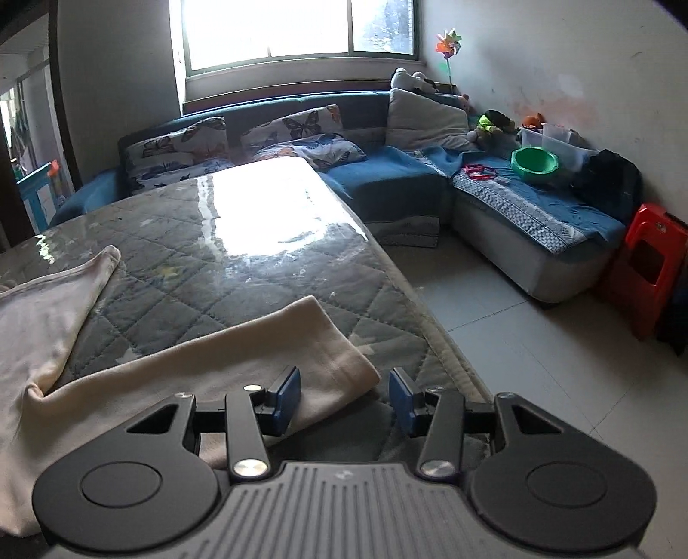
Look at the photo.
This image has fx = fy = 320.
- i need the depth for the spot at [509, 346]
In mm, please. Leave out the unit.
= 1037
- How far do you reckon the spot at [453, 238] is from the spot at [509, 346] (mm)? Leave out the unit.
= 751
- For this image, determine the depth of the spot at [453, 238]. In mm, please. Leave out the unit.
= 1602
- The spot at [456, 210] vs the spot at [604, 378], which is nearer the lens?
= spot at [604, 378]
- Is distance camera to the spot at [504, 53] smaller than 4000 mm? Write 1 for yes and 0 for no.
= 1
